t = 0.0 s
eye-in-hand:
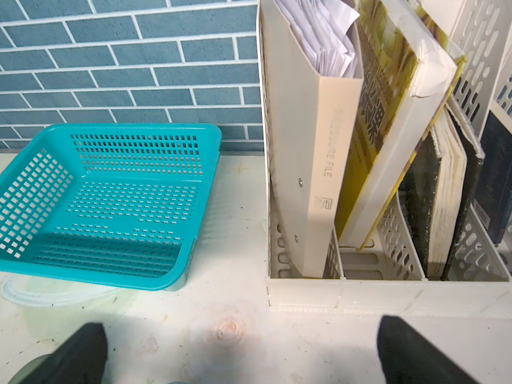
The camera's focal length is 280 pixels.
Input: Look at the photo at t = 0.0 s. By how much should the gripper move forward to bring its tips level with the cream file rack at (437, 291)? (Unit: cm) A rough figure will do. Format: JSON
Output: {"estimate_cm": 15}
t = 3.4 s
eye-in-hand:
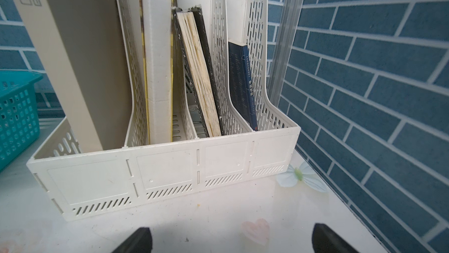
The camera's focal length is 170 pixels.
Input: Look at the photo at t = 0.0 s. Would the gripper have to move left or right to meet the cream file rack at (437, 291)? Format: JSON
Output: {"estimate": "right"}
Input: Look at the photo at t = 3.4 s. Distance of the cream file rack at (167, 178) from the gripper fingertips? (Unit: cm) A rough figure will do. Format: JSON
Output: {"estimate_cm": 15}
